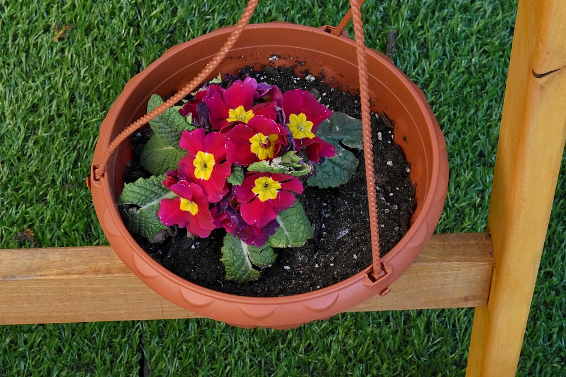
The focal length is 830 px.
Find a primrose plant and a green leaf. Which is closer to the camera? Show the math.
Primrose plant: pixel (240, 169), depth ≈ 60.4 cm
Green leaf: pixel (343, 156), depth ≈ 66.8 cm
Depths: 60.4 < 66.8
Closer: primrose plant
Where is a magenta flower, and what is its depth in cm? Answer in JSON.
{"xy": [206, 162], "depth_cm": 59.9}
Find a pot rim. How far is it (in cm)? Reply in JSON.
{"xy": [289, 298], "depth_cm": 59.1}
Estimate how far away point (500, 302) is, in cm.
63.7
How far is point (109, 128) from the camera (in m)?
0.63
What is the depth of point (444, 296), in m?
0.66
